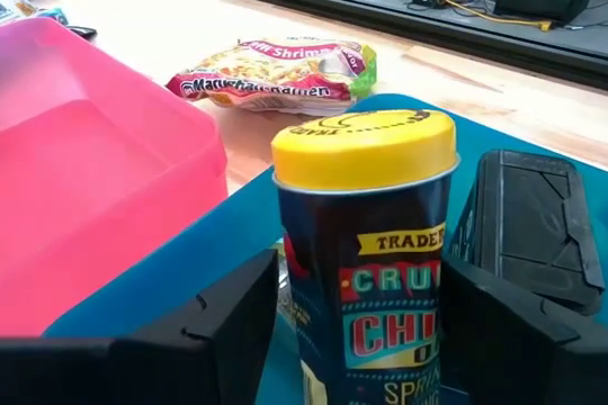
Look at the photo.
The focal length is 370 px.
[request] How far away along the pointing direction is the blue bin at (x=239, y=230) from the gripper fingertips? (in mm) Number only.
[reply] 47
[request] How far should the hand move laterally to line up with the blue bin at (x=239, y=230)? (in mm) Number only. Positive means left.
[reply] 46
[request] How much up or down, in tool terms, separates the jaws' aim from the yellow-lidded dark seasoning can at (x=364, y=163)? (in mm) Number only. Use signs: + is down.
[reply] -38
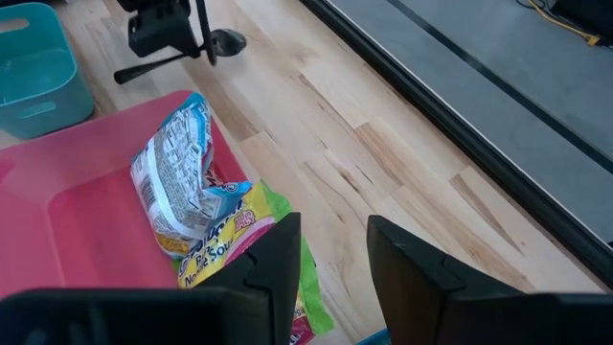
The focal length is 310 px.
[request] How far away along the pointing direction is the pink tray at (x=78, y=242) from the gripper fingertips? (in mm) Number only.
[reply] 154
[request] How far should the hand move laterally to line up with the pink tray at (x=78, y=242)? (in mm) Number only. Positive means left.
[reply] 226
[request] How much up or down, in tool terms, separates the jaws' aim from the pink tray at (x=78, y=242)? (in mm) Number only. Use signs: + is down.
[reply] 107
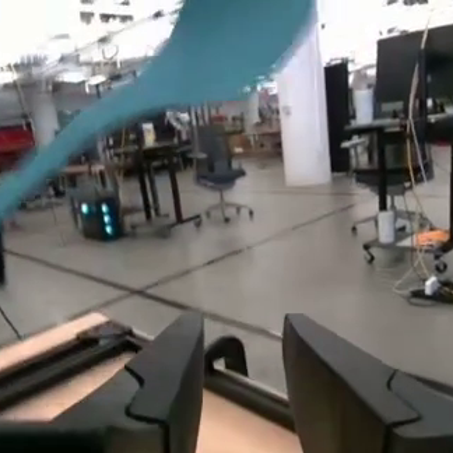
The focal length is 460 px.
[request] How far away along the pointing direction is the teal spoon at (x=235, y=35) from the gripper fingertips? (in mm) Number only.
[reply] 34
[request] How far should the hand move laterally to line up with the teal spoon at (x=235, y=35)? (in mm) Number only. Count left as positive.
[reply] 2
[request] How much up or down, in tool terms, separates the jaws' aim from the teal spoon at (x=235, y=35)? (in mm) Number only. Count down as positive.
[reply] -67
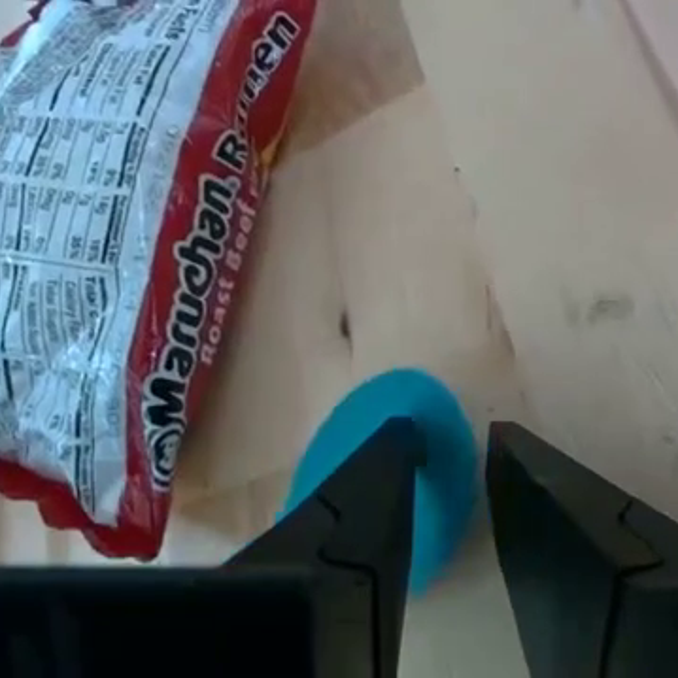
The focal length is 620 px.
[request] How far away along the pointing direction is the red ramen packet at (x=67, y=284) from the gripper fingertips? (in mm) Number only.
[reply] 24
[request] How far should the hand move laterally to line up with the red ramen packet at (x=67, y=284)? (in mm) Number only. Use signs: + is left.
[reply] 77
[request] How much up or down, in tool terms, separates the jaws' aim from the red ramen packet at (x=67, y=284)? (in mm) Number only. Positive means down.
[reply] -23
